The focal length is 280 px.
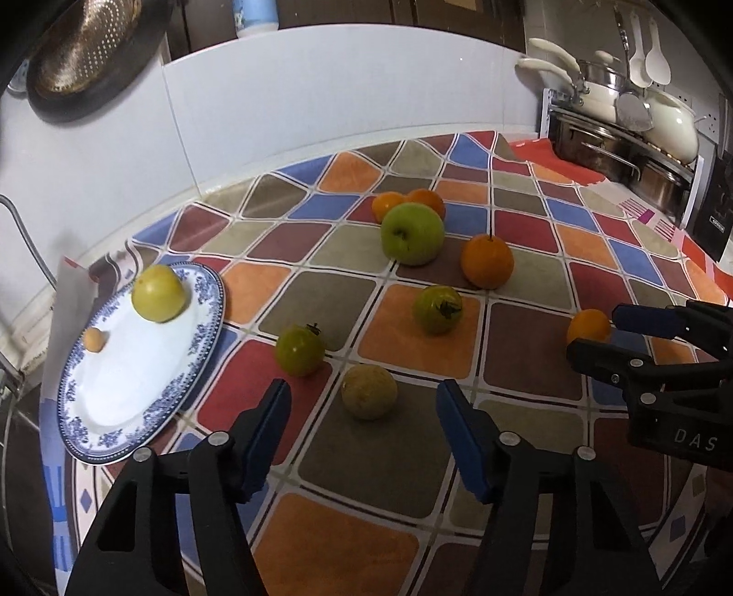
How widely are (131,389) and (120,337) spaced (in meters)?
0.079

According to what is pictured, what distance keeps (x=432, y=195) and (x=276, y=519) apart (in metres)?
0.262

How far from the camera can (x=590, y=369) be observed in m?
0.107

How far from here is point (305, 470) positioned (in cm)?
12.1

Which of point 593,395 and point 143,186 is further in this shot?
point 143,186

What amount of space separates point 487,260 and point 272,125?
0.322 meters

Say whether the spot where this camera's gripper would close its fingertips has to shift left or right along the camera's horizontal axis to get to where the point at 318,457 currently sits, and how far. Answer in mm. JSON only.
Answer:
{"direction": "left", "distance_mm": 22}

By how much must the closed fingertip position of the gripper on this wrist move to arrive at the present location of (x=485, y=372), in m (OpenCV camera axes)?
(0.071, 0.000, 0.017)

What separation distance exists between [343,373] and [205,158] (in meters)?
0.333

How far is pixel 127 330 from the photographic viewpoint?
0.203 meters

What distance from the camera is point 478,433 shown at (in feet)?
0.253

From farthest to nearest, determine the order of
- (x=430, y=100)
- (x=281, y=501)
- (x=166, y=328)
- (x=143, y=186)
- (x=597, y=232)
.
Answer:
(x=430, y=100), (x=143, y=186), (x=597, y=232), (x=166, y=328), (x=281, y=501)

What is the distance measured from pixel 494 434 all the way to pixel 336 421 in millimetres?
86

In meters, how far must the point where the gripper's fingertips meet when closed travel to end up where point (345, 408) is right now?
0.023

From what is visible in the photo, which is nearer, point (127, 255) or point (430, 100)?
point (127, 255)

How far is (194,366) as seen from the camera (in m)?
0.158

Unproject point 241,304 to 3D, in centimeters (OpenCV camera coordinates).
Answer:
(-9.7, -0.6, 21.1)

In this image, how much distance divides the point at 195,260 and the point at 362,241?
0.189m

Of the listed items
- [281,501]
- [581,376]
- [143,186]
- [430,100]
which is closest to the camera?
[281,501]

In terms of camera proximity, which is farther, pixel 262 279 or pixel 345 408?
pixel 262 279

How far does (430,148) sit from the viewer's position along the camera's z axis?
0.378 meters

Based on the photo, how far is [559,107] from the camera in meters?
0.390

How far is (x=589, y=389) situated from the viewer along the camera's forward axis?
0.412 feet

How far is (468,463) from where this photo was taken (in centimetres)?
7.4

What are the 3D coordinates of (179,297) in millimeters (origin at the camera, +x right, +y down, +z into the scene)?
(-153, -12, 200)

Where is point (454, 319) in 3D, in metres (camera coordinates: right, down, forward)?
(0.054, 0.004, 0.159)

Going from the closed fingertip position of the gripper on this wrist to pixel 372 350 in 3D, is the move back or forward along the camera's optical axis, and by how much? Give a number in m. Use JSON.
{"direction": "forward", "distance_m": 0.038}
